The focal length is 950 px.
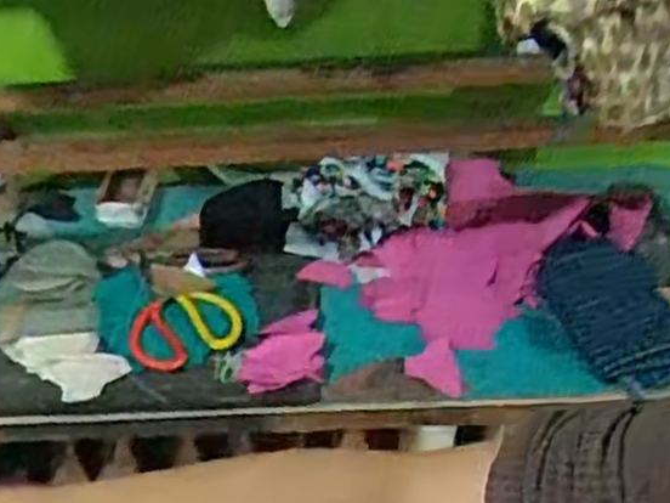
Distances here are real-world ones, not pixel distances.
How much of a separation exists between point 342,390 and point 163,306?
238 mm

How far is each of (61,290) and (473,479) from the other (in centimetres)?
80.1

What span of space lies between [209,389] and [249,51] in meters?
0.41

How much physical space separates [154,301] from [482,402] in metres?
0.39

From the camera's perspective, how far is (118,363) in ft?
3.40

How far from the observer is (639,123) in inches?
30.58

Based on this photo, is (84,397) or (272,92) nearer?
(84,397)

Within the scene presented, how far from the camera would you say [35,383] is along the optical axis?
1.03 metres

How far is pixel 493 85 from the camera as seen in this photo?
42.59 inches

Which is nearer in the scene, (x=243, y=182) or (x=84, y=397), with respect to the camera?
(x=84, y=397)

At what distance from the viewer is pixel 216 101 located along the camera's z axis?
115.1cm

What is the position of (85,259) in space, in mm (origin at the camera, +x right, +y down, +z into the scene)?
(-313, 10, 1184)

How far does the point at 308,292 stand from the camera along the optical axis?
3.760 ft

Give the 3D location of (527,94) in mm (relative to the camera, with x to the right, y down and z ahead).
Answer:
(224, -183, 1108)

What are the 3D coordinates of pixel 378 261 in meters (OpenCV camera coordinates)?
(0.053, 0.013, 1.177)

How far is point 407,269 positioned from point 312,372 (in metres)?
0.21

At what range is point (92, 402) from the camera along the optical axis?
1.02 metres

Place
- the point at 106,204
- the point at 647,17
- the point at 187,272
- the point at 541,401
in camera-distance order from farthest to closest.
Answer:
the point at 106,204
the point at 187,272
the point at 541,401
the point at 647,17

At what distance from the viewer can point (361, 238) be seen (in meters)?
1.18

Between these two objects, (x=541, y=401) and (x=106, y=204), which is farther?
(x=106, y=204)

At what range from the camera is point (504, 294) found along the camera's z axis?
44.11 inches

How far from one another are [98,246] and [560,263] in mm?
577

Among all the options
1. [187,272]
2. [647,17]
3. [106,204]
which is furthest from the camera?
[106,204]
